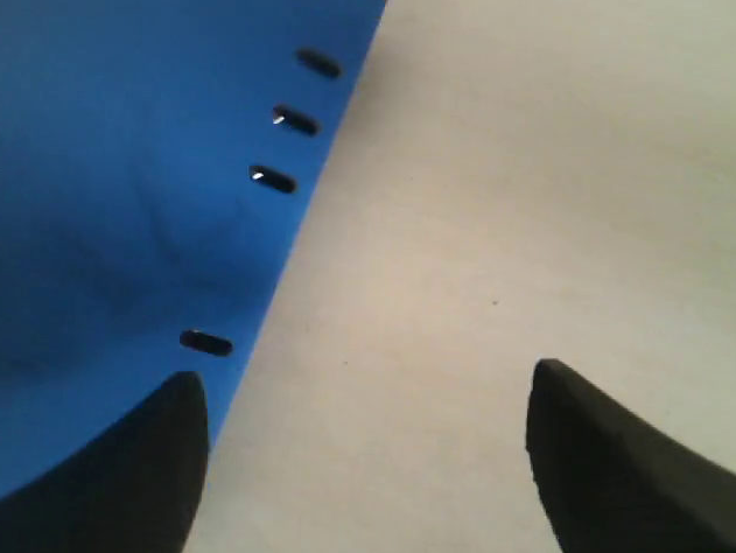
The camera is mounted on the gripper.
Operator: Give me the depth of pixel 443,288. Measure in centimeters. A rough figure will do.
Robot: ~19 cm.
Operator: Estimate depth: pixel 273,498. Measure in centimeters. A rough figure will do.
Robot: ~19 cm.
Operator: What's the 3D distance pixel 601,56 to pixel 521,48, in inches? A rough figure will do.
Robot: ~1 in.
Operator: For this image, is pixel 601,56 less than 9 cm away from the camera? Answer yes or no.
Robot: No.
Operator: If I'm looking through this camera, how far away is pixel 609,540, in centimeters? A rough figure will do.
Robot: ~9 cm.
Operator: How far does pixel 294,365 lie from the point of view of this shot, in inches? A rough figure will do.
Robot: ~8 in.
